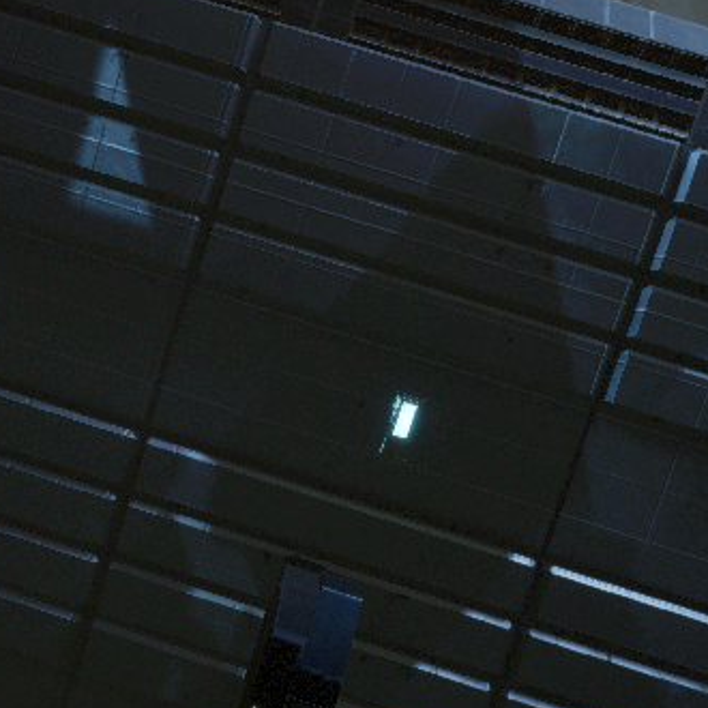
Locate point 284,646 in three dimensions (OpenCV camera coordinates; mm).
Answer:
(-639, 2679, 5896)

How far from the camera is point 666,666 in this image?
9.82 m

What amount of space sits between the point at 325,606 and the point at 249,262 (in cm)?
570

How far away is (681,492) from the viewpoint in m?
10.1

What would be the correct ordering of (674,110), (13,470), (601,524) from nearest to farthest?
(13,470), (601,524), (674,110)

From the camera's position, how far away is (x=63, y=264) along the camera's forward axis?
984 cm

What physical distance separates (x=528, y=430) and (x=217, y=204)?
17.7 ft

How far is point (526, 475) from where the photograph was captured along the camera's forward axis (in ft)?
32.7

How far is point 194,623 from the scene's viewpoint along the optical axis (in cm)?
926

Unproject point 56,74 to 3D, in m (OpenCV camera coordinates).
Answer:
(-4.18, -3.82, 9.87)

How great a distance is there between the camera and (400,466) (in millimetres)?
9863

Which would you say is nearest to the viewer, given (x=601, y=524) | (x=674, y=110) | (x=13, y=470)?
(x=13, y=470)

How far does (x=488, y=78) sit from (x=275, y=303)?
436 cm

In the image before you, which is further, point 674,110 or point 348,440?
point 674,110

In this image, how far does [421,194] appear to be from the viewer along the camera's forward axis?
32.8ft

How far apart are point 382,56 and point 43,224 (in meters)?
5.20

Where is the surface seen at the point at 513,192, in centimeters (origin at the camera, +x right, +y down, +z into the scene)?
(210, -210, 1009)

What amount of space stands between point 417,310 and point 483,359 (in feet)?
3.76

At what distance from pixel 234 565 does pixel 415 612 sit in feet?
8.72

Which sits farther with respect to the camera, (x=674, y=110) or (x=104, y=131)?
(x=674, y=110)

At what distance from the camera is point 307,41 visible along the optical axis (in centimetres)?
1011

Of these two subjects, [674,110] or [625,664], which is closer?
[625,664]

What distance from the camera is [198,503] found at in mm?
9428
